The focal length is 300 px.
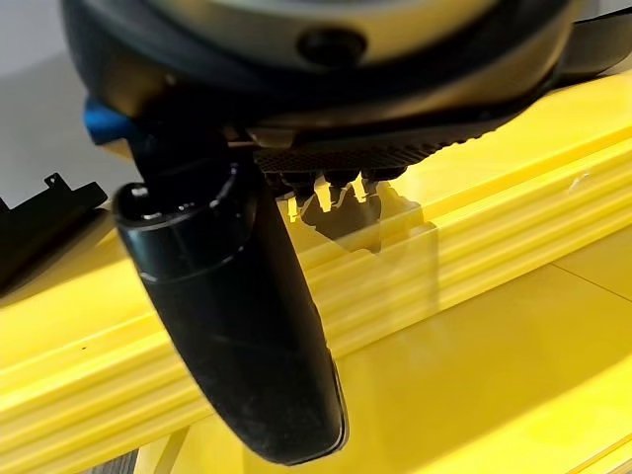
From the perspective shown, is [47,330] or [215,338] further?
[47,330]

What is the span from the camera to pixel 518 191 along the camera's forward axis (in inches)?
4.67

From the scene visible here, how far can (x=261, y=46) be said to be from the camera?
0.044 m

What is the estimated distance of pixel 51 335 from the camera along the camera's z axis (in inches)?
6.39

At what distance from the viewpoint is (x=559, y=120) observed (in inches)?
6.46

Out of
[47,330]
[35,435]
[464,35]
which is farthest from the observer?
[47,330]

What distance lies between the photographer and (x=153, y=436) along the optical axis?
4.41 inches

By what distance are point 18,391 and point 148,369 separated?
3.7 centimetres

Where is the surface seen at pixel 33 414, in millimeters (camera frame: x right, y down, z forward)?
(-87, 51, 90)

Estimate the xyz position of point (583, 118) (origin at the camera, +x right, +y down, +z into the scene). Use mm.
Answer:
(142, -69, 159)

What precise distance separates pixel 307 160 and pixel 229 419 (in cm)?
5.7

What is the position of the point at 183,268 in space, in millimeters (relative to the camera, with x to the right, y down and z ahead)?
(-22, 3, 48)

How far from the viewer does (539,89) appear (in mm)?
61

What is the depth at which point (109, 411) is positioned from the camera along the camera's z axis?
0.099 meters

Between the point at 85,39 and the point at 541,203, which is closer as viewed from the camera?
the point at 85,39

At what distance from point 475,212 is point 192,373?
0.110m

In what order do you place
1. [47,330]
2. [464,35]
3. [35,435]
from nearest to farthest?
[464,35] → [35,435] → [47,330]

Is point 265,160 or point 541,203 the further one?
point 541,203

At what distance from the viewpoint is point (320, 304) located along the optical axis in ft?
0.377

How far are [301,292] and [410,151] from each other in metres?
0.037

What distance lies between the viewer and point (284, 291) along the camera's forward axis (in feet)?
0.188
